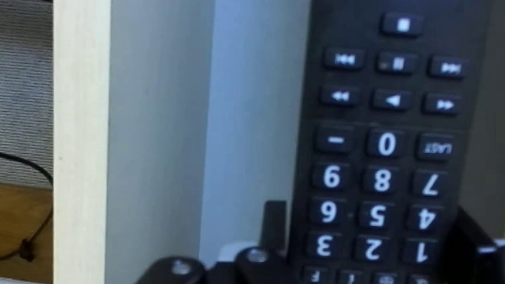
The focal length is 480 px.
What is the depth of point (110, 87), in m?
0.22
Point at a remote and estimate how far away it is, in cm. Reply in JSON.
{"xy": [386, 121], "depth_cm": 13.7}
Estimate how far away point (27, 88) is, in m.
1.08
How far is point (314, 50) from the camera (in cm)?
13.4
